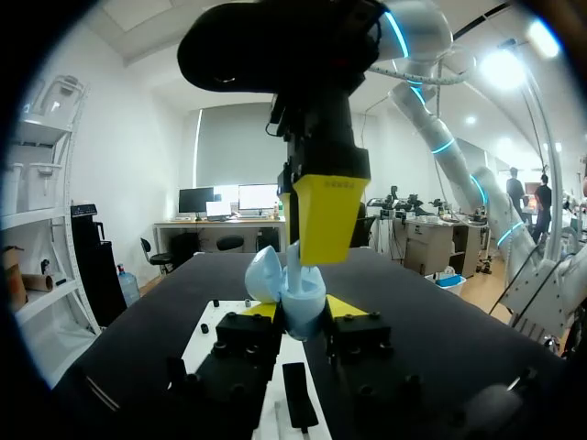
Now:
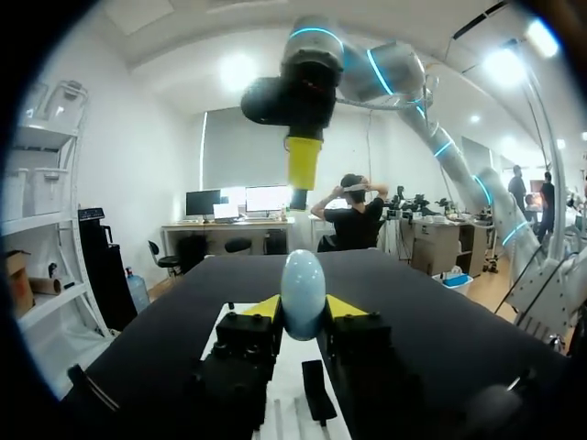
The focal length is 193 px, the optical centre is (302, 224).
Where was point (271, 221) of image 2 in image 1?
[264, 219]
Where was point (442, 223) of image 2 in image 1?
[435, 223]
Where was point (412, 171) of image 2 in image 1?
[406, 171]
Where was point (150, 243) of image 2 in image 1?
[142, 240]
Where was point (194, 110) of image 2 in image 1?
[189, 107]
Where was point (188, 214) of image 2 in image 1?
[181, 211]
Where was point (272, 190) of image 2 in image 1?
[265, 188]
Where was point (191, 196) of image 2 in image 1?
[184, 193]
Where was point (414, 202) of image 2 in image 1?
[407, 202]
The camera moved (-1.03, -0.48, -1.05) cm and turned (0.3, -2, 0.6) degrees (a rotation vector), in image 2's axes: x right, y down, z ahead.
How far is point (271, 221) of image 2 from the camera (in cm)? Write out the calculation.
In image 1: (264, 219)
Lens distortion: small
Corrected for the turn = (264, 219) rotated by (-0.3, 2, -0.6) degrees = (271, 220)
Disparity in y = 220 − 221 = -1 px, too small to triangulate
Estimated depth ≈ 209.0 cm
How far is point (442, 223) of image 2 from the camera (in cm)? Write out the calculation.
In image 1: (435, 223)
Lens distortion: too large to triangulate
Estimated depth ≈ 140.6 cm
